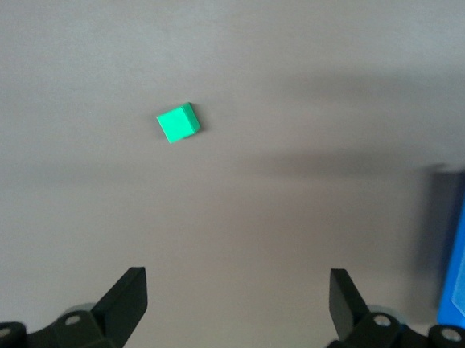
**When packing items in order from the camera's right side to its left side, would the gripper be packed before the green cube seen at (179, 123)?**
yes

**Would you agree or disagree that, from the camera's view, the green cube seen at (179, 123) is not on the gripper's left?**
disagree

